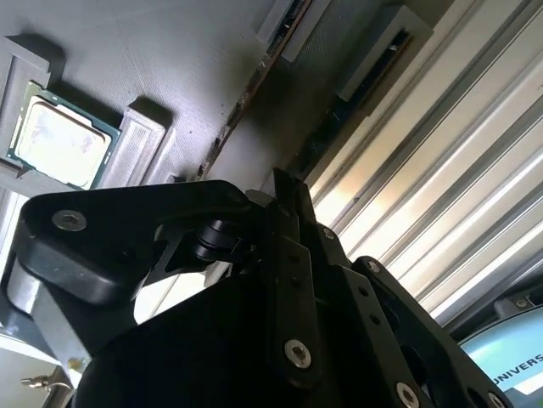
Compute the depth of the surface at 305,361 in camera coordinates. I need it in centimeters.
6.2 cm
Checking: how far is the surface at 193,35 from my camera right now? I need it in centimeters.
12.9 cm
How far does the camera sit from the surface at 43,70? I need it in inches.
5.0 in
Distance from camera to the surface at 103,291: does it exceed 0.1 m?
no
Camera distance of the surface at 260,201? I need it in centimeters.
12.5 cm
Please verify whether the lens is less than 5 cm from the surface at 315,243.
no
